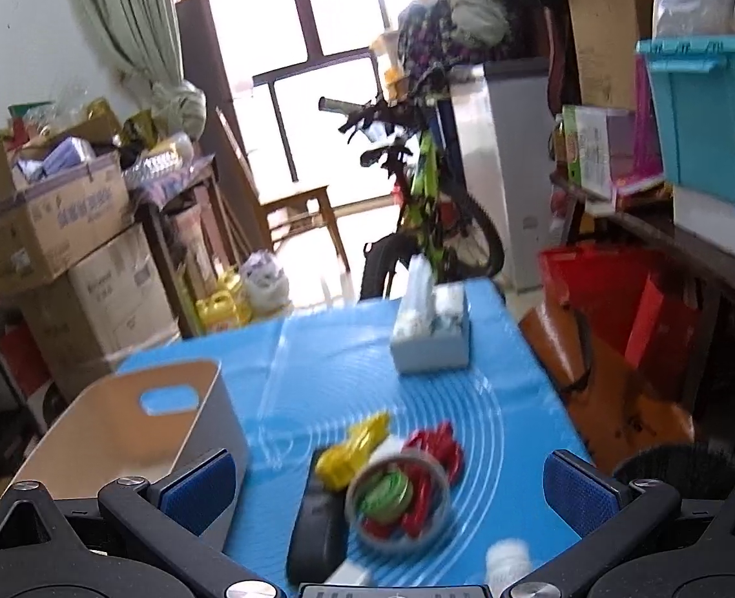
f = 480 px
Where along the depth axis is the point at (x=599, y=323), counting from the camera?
About 106 centimetres.

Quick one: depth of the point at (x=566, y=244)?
About 134 centimetres.

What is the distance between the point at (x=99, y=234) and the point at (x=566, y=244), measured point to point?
About 132 centimetres.

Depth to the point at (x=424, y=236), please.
About 116 centimetres.

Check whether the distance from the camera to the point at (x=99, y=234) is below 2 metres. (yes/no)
Yes.

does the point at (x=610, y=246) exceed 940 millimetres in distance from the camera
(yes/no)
Yes.

